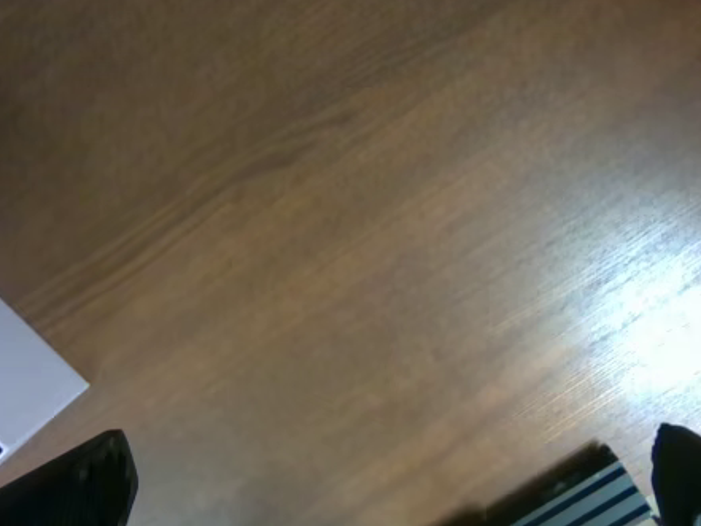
[request] Less than 70 centimetres between the lens and the spot at pixel (290, 72)? (yes/no)
[reply] yes
[request] Find out if the spot at pixel (189, 197) is farther than 70 centimetres from the camera
(yes/no)
[reply] no
[request] what depth is the spot at pixel (577, 181) at
[reply] It's about 35.8 centimetres away.
[request] Give me the range from the camera to the spot at pixel (495, 204).
[reply] The spot at pixel (495, 204) sits about 36.3 centimetres away.
[request] how far away is the spot at pixel (248, 61) from the spot at pixel (515, 267)
[reply] My estimate is 23.5 centimetres.
